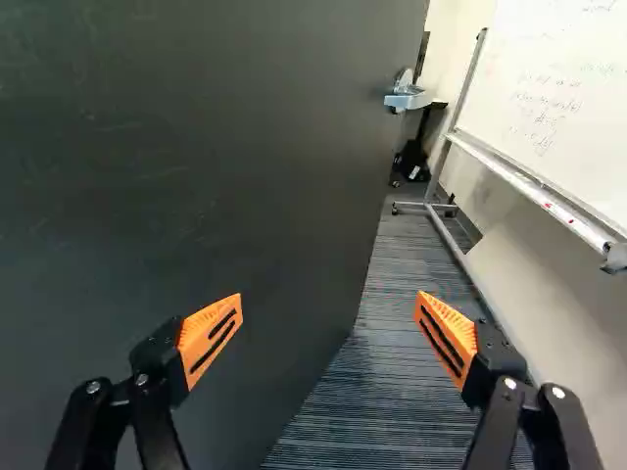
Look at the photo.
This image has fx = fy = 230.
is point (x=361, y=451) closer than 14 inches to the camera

no

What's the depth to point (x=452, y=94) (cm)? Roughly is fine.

That's 224 centimeters.

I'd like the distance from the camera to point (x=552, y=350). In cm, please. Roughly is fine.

It's roughly 92 centimeters from the lens.

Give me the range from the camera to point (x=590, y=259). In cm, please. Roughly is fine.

Maybe 83 centimeters.

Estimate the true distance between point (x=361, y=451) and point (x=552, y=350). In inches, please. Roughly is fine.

Around 34 inches, point to point.

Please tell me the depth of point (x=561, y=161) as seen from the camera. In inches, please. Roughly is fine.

It's 33 inches away.

